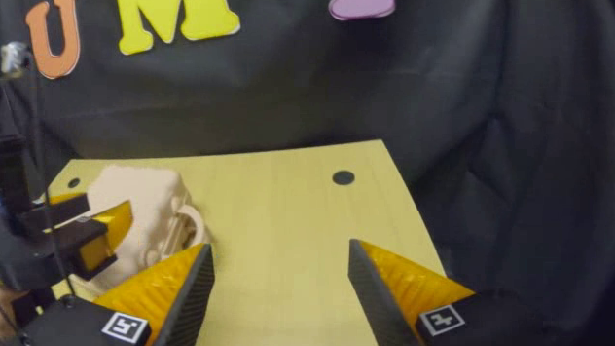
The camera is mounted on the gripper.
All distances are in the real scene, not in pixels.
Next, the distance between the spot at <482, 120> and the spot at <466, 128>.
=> 6.0 cm
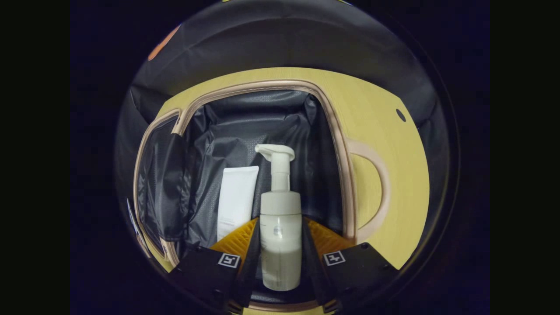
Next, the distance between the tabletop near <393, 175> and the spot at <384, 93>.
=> 32.3 cm
